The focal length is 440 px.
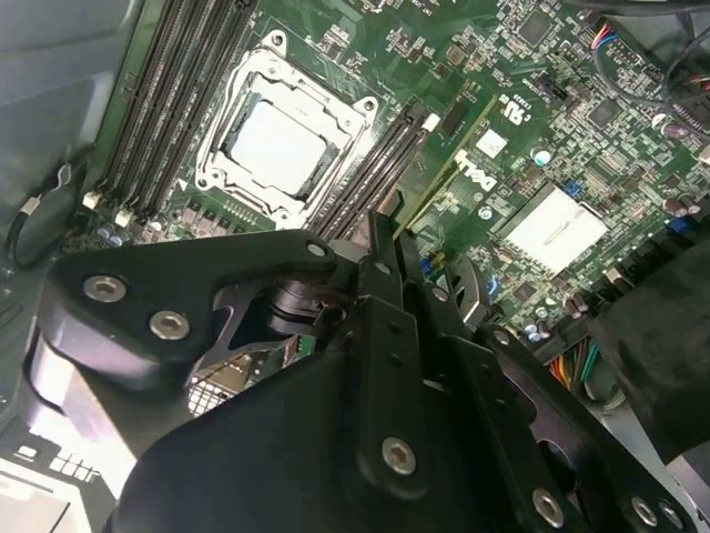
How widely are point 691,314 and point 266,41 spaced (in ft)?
0.83

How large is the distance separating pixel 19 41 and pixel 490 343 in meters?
0.19

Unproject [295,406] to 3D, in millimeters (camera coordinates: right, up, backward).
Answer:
(-9, -23, -72)

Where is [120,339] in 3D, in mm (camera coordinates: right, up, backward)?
(-35, -11, -65)

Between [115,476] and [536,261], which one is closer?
[115,476]

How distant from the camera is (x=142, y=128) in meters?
0.24

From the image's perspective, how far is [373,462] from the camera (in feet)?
0.20

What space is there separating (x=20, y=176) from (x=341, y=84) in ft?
0.53

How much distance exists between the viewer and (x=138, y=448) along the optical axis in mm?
62

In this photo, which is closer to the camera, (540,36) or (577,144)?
(540,36)

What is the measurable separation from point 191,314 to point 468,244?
0.735ft

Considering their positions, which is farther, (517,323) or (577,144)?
(517,323)

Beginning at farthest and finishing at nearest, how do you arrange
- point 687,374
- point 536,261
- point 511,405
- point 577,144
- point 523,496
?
1. point 536,261
2. point 577,144
3. point 687,374
4. point 511,405
5. point 523,496

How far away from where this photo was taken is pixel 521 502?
0.06 meters

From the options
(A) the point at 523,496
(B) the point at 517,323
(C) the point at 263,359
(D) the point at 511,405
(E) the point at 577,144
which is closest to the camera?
(A) the point at 523,496

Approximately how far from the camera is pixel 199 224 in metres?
0.27

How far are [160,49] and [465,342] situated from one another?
0.21m

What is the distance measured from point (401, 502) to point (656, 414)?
21.1 cm

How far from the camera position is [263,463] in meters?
0.06

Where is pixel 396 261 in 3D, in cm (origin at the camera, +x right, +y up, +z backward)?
(1.3, 0.1, -13.1)

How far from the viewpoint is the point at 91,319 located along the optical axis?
65mm

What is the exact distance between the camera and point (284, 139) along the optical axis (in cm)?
23.7

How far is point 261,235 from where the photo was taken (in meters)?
0.11
